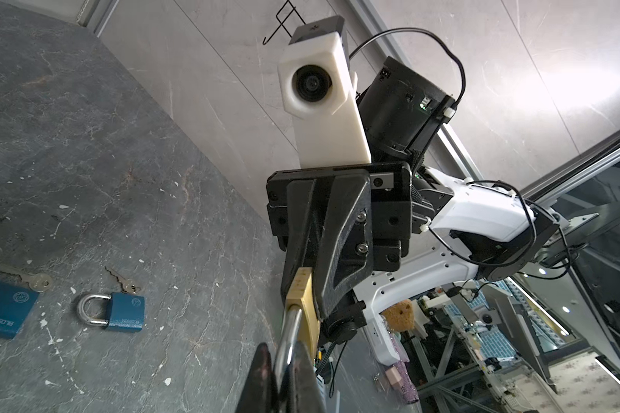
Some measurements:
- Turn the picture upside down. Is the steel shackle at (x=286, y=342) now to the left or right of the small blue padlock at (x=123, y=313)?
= left
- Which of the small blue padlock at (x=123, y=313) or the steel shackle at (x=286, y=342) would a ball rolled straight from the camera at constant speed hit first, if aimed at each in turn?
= the steel shackle
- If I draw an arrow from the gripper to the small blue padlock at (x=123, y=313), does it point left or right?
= left
